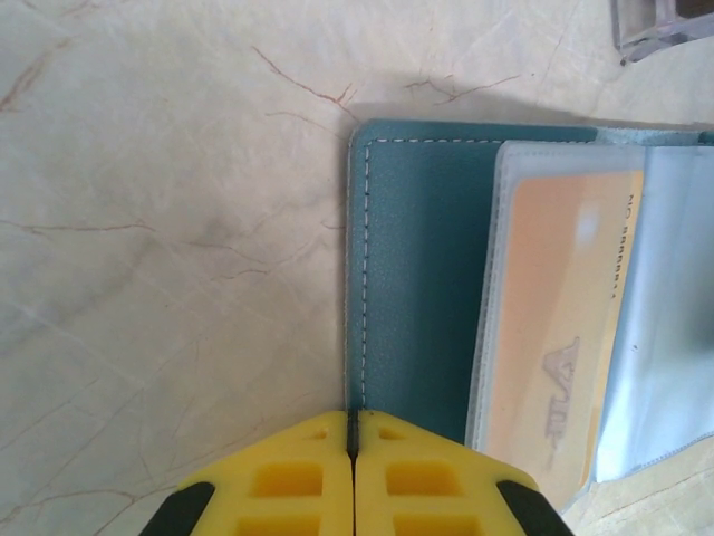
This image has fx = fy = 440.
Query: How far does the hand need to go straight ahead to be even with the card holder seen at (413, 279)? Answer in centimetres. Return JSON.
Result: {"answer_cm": 1.1}
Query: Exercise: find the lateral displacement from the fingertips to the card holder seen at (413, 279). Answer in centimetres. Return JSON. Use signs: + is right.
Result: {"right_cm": 1.2}
